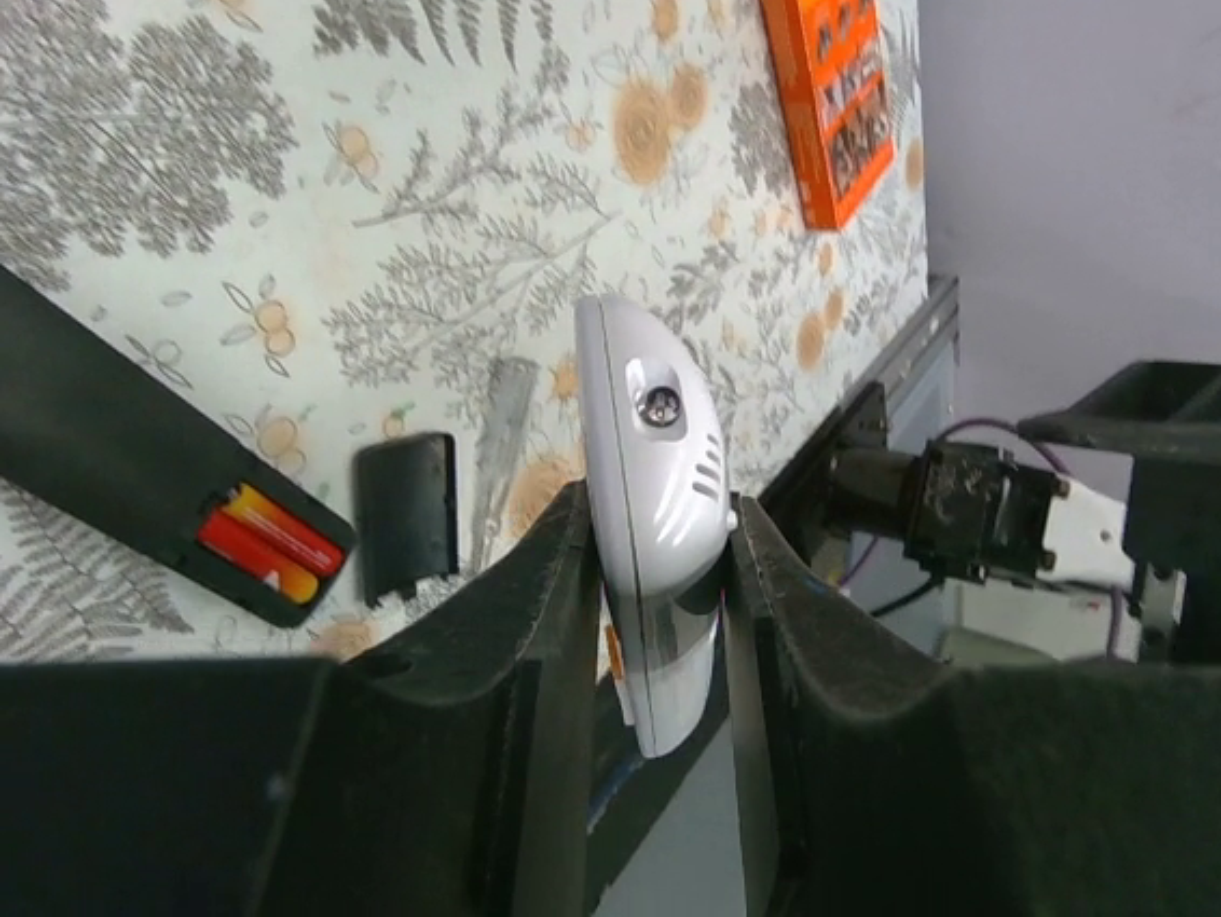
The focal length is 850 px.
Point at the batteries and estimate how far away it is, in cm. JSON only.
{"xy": [270, 540], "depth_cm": 24.7}
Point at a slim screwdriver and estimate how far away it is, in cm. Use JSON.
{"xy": [501, 432], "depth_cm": 33.5}
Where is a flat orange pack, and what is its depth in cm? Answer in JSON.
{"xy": [831, 44], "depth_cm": 47.5}
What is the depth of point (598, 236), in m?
0.368
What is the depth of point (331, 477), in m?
0.274
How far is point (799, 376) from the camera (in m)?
0.556
